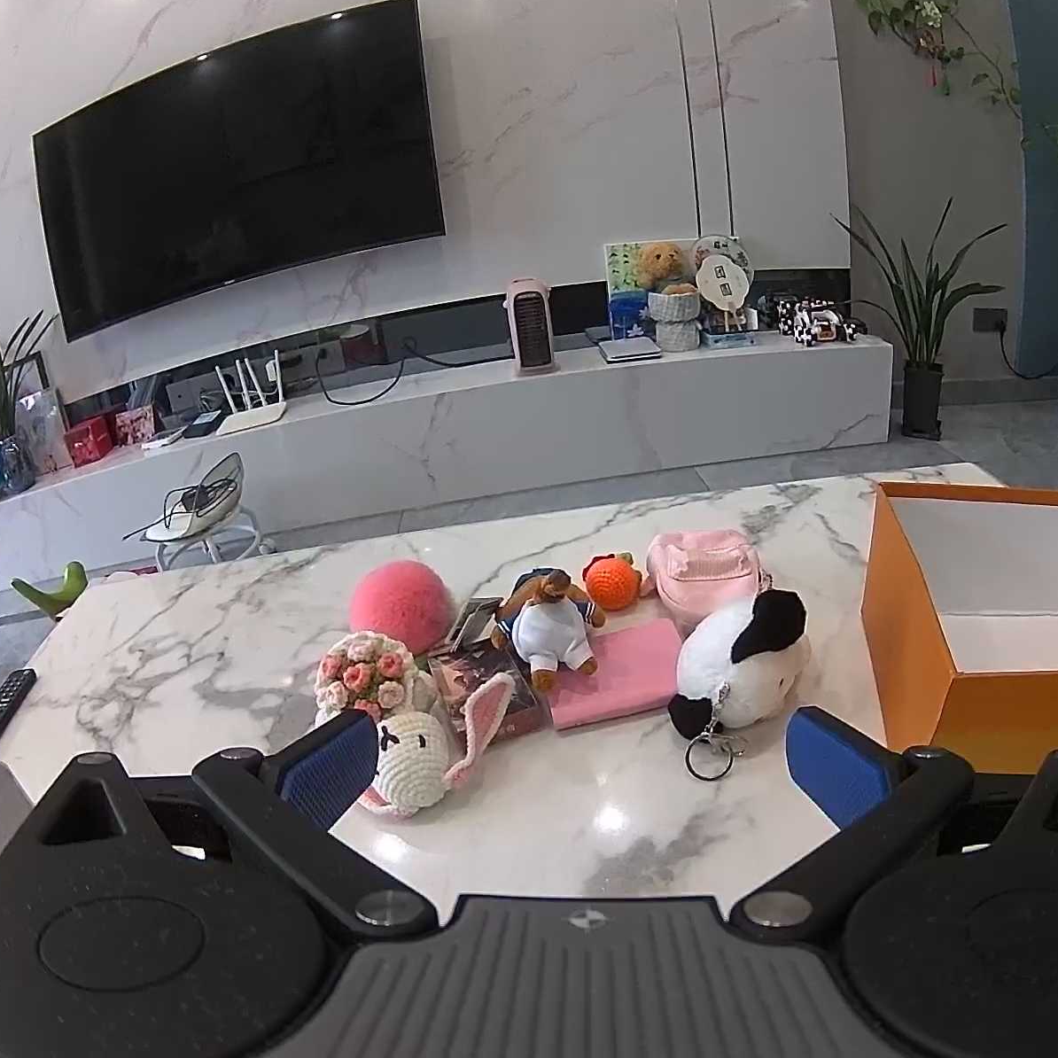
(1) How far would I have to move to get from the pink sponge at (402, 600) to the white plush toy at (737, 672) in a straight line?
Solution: 0.242 meters
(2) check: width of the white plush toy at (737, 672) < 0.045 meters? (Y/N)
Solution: N
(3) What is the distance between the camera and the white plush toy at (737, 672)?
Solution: 0.368 meters
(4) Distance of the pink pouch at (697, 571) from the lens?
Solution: 0.501 meters
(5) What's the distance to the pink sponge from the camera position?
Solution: 0.465 meters
